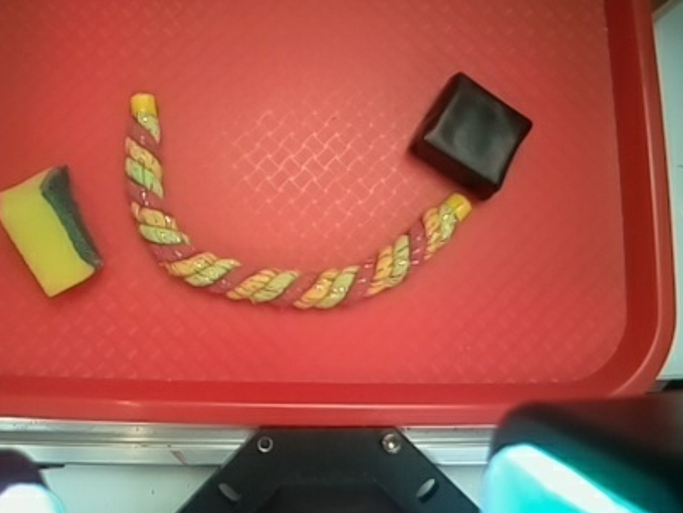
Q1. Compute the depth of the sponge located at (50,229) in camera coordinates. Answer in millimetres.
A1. 240 millimetres

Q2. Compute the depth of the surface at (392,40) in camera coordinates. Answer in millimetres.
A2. 304 millimetres

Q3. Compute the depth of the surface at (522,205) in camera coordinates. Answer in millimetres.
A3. 305 millimetres

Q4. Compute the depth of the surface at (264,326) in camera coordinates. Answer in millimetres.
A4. 281 millimetres

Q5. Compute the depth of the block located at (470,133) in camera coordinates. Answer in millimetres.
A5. 284 millimetres

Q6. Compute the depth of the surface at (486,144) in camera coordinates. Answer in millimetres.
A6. 285 millimetres

